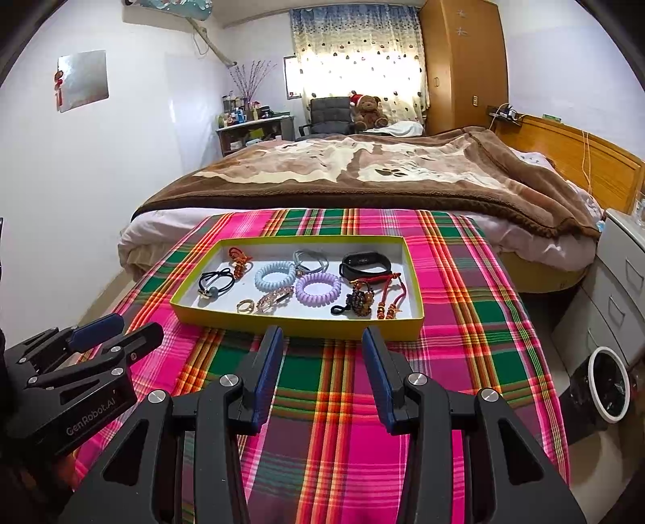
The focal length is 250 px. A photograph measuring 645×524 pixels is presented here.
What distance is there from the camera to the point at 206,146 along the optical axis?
200.0 centimetres

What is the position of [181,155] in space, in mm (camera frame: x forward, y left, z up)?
(1678, 1162, 964)

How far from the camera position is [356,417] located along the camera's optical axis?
174mm

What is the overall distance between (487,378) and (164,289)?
1.423 feet

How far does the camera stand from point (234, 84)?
210.7cm

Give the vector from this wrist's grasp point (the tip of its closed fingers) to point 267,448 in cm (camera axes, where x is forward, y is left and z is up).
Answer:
(2.7, 4.3, -10.3)

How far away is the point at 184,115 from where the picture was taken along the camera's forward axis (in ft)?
5.199

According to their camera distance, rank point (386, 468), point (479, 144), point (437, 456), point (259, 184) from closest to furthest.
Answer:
point (437, 456) < point (386, 468) < point (259, 184) < point (479, 144)

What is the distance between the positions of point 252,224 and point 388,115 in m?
2.452

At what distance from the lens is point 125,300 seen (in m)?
0.308

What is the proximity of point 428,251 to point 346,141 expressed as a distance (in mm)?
1416

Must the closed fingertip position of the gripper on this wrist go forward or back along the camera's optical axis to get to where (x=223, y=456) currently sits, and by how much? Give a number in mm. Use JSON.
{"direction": "back", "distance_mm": 84}

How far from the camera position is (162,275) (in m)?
0.358

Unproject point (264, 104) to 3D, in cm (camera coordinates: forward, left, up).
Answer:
(228.4, 62.9, 186.9)

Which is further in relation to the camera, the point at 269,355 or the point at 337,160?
the point at 337,160

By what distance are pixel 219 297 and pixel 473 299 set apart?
319mm

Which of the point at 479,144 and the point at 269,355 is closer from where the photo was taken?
the point at 269,355

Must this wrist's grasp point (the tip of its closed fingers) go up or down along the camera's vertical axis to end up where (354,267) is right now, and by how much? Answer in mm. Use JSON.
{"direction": "up", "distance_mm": 41}

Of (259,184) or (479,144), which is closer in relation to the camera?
(259,184)

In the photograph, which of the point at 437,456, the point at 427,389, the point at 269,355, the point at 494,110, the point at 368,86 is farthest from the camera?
the point at 368,86

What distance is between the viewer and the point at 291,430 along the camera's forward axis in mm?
169

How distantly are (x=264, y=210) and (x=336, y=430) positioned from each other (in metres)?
0.446

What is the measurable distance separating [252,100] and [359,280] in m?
2.884

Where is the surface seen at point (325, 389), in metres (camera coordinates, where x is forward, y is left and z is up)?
(0.198, -0.004, -0.103)

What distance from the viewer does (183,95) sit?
1.493 meters

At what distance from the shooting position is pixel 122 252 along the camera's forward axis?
2.265 feet

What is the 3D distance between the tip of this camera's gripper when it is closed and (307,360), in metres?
0.108
